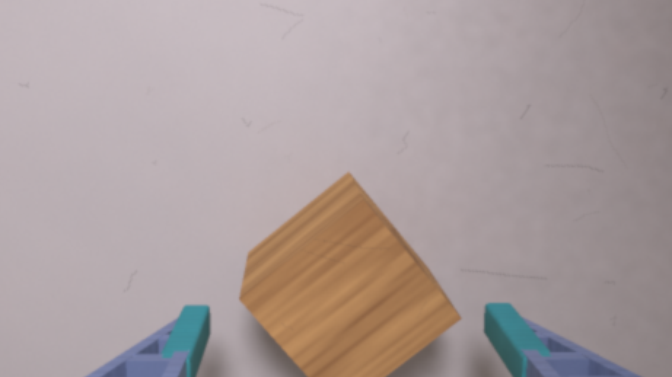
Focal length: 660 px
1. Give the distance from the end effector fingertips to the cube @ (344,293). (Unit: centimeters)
about 0.9 centimeters
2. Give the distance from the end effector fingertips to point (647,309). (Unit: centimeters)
about 10.5 centimeters
